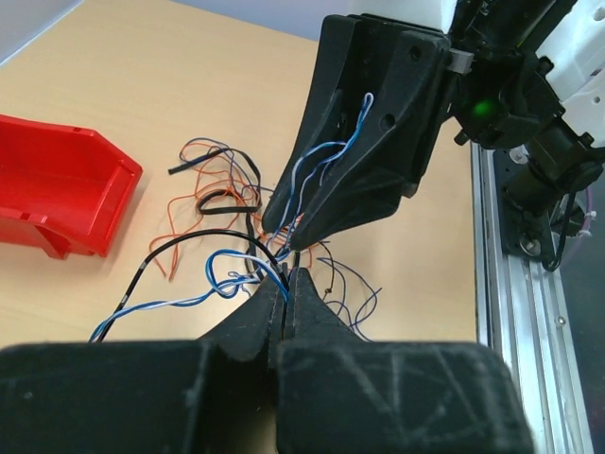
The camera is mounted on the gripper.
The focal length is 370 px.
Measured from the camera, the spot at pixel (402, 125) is 18.2 cm away.
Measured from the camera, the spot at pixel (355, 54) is 19.2 cm away.
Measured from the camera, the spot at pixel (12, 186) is 42.2 cm away.
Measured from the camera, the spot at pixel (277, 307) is 9.8 cm away.
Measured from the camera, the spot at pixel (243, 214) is 45.5 cm away.
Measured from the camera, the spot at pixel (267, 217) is 19.6 cm away.
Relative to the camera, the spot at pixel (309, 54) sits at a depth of 66.0 cm.
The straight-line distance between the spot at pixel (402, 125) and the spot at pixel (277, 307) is 12.4 cm.
